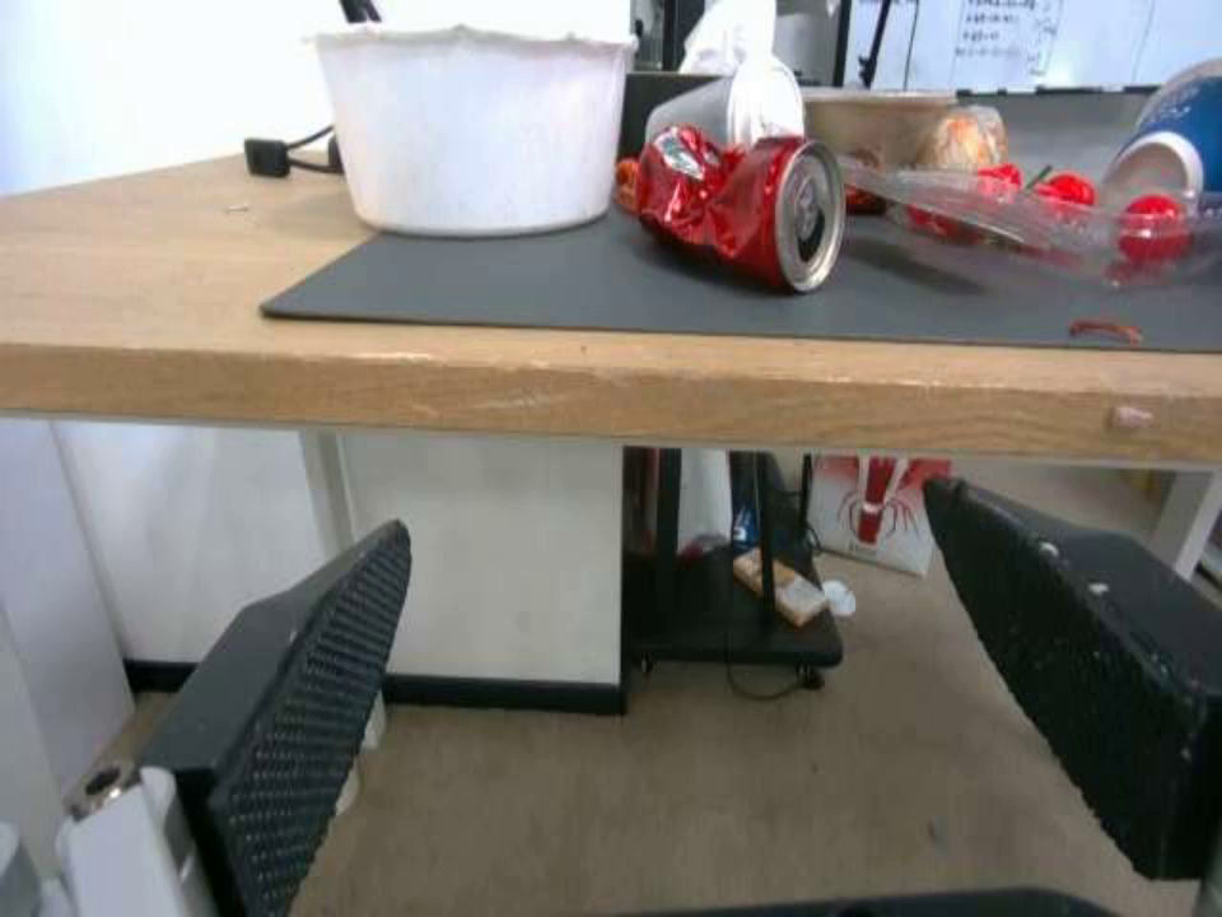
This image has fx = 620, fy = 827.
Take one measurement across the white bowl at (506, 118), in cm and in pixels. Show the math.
True span ~ 18.2 cm
Edge pixels: (337, 135), (622, 107)
Apparent span = sqrt((622 - 337)**2 + (135 - 107)**2) = 286 px
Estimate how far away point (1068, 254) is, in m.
0.302
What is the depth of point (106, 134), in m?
0.822
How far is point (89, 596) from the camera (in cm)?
101.2
